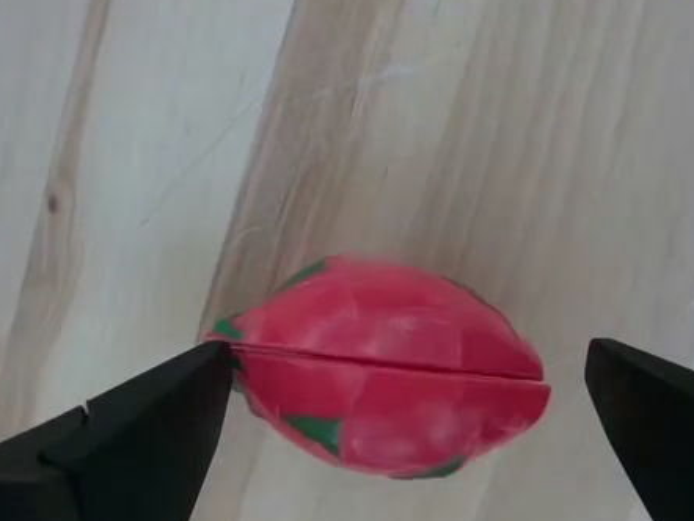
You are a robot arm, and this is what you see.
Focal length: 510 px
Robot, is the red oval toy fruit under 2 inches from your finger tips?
Yes.
